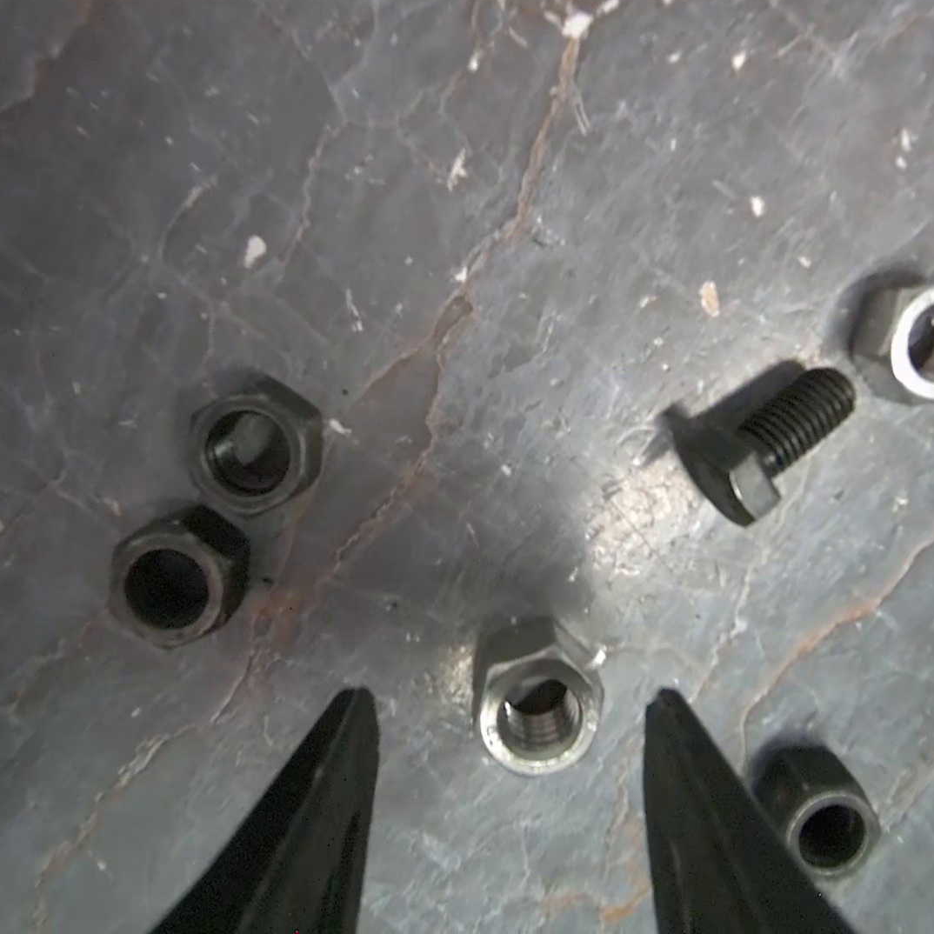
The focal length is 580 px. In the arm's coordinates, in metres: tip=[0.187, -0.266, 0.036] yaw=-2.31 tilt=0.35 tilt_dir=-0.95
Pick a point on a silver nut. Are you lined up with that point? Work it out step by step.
Silver nut: at (534, 709)
Going straight down, the gripper lands at: (492, 663)
Gap right in the picture ≈ 0.009 m
Gap up in the picture ≈ -0.012 m
Picture right, in the arm's axes = (cos(yaw), sin(yaw)) = (cos(-2.31), sin(-2.31)) = (-0.674, -0.739)
Picture up, in the arm's axes = (-sin(yaw), cos(yaw)) = (0.739, -0.674)
Move = gap right × picture right + gap up × picture up = 0.009 × (-0.674, -0.739) + (-0.012) × (0.739, -0.674) = (-0.015, 0.001) m
New position = tip + move = (0.187, -0.266) + (-0.015, 0.001) = (0.172, -0.265) m
Distance to move = √((-0.015)² + 0.001²) = 0.015 m
Lined up (within 0.02 m)? 0.015 < 0.02, so yes
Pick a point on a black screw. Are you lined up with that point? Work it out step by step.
Black screw: at (757, 441)
Going straight down, the gripper lands at: (492, 663)
Gap right in the picture ≈ 0.049 m
Gap up in the picture ≈ 0.041 m
Picture right, in the arm's axes = (cos(yaw), sin(yaw)) = (cos(-2.31), sin(-2.31)) = (-0.674, -0.739)
Picture up, in the arm's axes = (-sin(yaw), cos(yaw)) = (0.739, -0.674)
Move = gap right × picture right + gap up × picture up = 0.049 × (-0.674, -0.739) + 0.041 × (0.739, -0.674) = (-0.003, -0.064) m
New position = tip + move = (0.187, -0.266) + (-0.003, -0.064) = (0.184, -0.330) m
Distance to move = √((-0.003)² + (-0.064)²) = 0.064 m
Lined up (within 0.02 m)? 0.064 ≥ 0.02, so no
